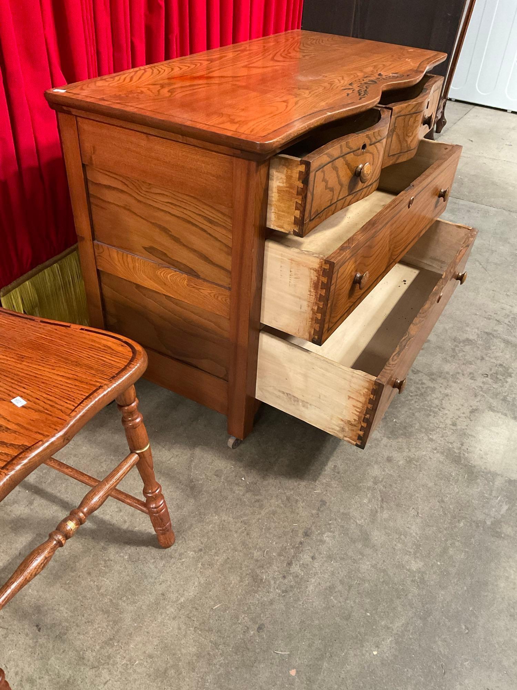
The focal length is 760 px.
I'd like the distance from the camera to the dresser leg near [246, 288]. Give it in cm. 174.6 cm
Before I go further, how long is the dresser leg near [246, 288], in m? 0.635 m
